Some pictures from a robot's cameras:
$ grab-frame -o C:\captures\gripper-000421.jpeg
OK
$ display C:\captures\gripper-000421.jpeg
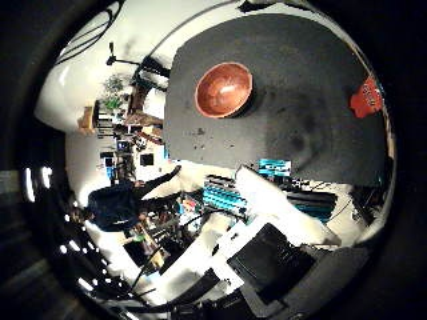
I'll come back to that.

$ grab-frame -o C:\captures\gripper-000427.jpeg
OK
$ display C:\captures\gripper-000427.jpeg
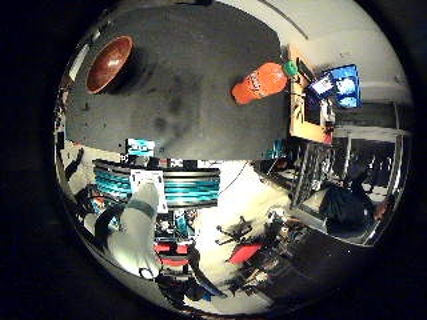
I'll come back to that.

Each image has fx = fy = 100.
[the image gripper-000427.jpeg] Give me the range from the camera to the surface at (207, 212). Around 109.8 centimeters.
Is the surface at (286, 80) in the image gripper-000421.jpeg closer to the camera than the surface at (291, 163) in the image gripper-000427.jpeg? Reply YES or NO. YES.
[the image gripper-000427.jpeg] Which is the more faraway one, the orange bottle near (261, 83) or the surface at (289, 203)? The surface at (289, 203).
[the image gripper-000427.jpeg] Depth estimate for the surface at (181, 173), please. Around 35.4 centimeters.
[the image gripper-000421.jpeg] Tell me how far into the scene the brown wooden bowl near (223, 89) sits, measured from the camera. Around 32.7 centimeters.
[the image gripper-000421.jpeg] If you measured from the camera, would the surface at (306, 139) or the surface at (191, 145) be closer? The surface at (306, 139).
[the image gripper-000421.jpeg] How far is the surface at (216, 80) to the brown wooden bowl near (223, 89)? Around 4.1 centimeters.
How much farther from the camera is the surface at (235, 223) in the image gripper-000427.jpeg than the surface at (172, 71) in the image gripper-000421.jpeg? 77.0 centimeters.
